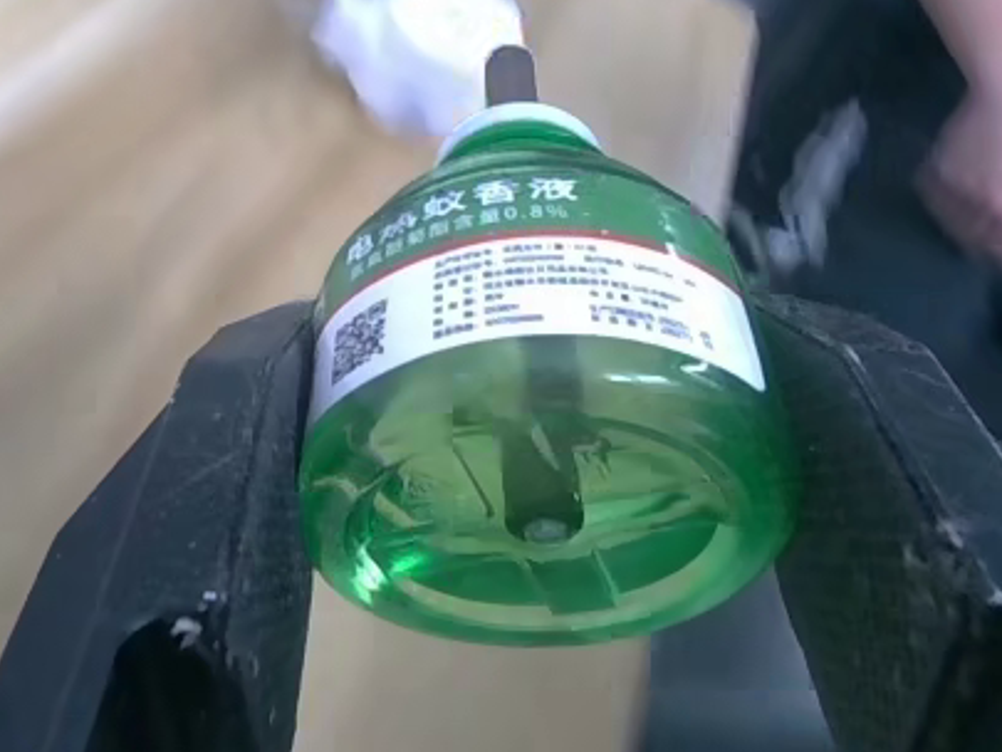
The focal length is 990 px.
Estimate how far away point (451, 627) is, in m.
0.091
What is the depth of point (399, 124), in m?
0.352
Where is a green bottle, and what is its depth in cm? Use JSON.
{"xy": [548, 458], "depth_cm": 7.4}
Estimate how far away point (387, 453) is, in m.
0.075
